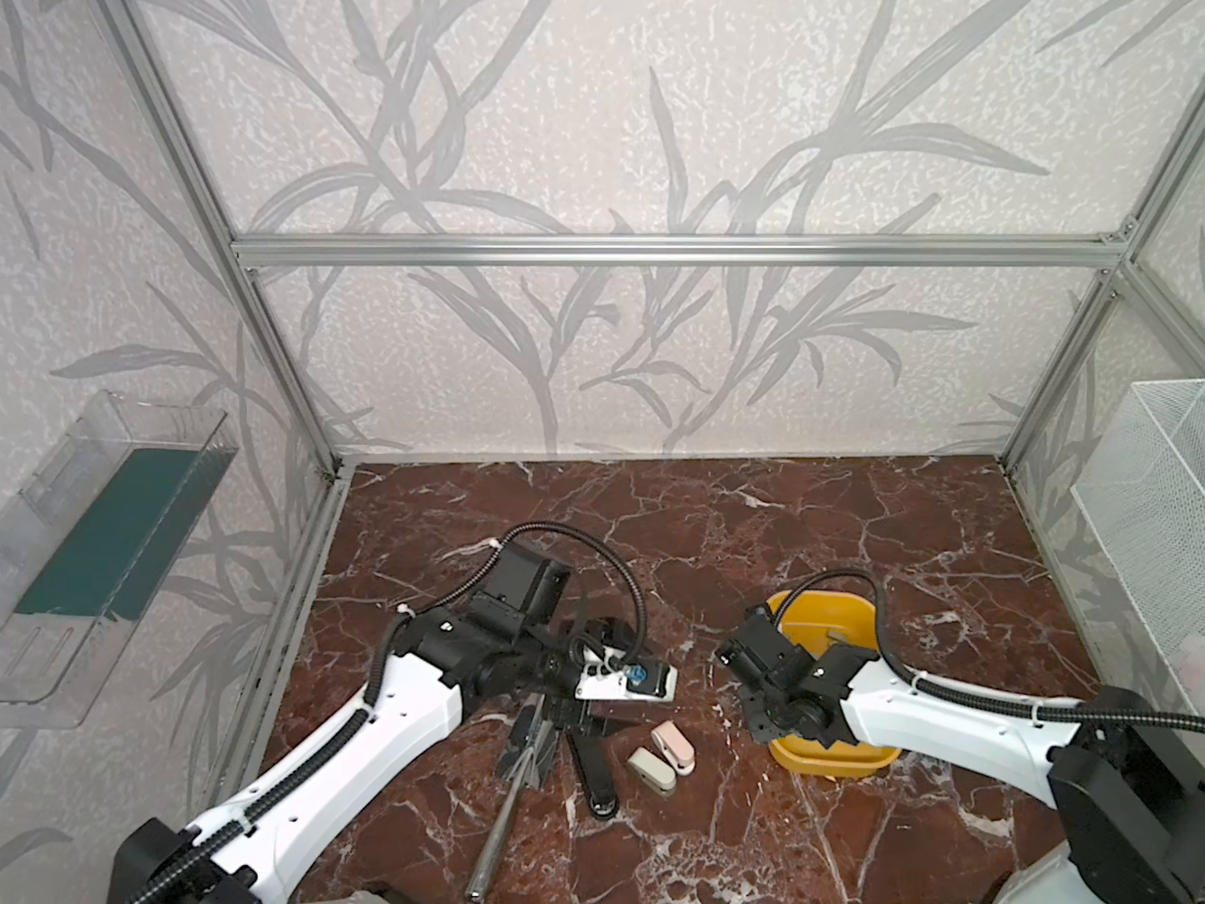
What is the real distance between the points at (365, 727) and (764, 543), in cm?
75.5
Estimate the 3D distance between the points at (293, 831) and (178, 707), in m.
0.583
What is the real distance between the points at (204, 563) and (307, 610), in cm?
15.8
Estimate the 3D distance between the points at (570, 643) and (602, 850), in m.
0.325
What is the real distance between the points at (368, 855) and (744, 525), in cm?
69.5
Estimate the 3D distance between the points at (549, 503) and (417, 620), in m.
0.598
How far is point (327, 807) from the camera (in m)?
0.454
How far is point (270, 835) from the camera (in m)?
0.427
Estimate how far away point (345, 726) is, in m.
0.487
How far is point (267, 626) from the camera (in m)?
1.085
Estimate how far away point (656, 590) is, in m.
1.073
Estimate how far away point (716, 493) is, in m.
1.195
